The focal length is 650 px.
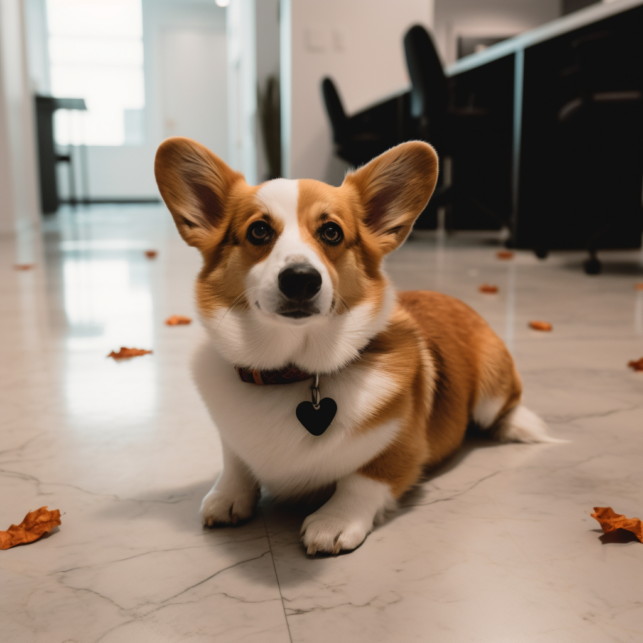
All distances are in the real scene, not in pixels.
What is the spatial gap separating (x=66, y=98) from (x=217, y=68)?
196 inches

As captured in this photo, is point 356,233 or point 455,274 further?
point 455,274

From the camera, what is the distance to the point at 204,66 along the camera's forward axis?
13.4m

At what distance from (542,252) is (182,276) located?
7.94 ft

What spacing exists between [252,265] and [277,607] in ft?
1.68

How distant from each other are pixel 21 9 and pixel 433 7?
267 inches

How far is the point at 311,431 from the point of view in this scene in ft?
3.35

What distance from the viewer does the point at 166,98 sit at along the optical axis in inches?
526

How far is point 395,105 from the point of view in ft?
21.6

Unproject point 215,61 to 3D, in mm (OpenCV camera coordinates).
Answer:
(-2181, -5366, 13445)

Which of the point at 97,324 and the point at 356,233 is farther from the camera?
the point at 97,324

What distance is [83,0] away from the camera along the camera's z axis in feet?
41.9

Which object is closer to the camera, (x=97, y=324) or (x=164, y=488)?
(x=164, y=488)

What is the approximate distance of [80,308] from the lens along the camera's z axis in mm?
2984

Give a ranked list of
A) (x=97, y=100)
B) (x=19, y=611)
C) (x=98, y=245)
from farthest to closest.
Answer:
(x=97, y=100) > (x=98, y=245) > (x=19, y=611)

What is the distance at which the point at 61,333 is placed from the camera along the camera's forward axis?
2502mm

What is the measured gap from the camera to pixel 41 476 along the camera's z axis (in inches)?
50.6

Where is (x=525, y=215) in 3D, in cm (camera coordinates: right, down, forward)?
(152, -79, 486)

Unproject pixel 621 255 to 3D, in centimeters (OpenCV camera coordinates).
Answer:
(220, -49, 478)

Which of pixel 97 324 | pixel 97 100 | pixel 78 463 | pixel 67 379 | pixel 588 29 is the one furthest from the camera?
pixel 97 100

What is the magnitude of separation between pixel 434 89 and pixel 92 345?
3.58 meters

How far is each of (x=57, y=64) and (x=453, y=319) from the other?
13.7 metres

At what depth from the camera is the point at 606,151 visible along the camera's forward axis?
15.4ft
